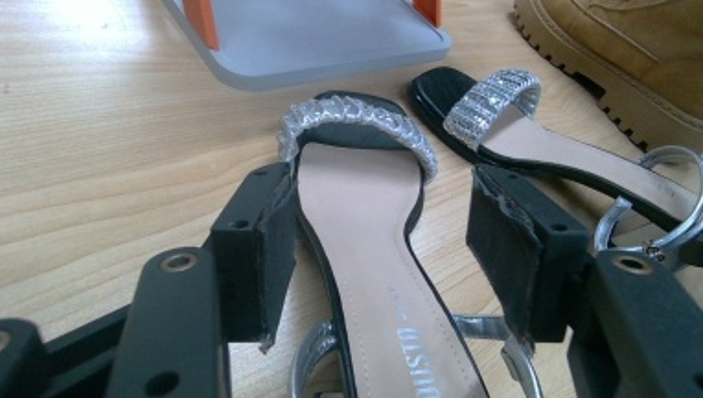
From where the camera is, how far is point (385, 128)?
0.720ft

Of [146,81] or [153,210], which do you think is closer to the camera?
[153,210]

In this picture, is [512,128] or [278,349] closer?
[278,349]

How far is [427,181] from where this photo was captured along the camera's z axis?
0.828ft

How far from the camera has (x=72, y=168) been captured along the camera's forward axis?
0.195 metres

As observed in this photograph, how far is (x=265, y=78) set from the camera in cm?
27.1

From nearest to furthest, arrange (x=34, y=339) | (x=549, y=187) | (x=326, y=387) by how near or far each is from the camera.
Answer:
(x=34, y=339)
(x=326, y=387)
(x=549, y=187)

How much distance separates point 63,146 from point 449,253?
0.215 m

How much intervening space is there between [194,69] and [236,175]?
92mm

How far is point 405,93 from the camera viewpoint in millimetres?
330

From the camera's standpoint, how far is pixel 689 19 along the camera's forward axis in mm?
355

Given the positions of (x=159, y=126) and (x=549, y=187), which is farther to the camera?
(x=549, y=187)

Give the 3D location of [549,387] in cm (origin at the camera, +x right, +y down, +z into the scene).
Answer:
(10.4, 9.9, 20.7)

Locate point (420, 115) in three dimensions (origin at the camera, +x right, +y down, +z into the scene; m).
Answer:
(0.054, -0.065, 0.312)

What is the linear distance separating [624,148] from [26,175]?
0.485m

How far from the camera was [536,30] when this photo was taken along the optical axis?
18.69 inches

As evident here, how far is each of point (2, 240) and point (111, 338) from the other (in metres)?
0.140

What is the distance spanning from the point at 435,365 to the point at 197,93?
0.691 ft

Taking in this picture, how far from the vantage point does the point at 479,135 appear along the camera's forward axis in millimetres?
283

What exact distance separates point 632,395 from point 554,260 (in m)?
0.027

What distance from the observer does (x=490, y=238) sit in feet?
0.327

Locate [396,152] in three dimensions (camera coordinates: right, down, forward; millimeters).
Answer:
(29, -30, 255)

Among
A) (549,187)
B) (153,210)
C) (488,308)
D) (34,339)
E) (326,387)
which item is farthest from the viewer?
(549,187)
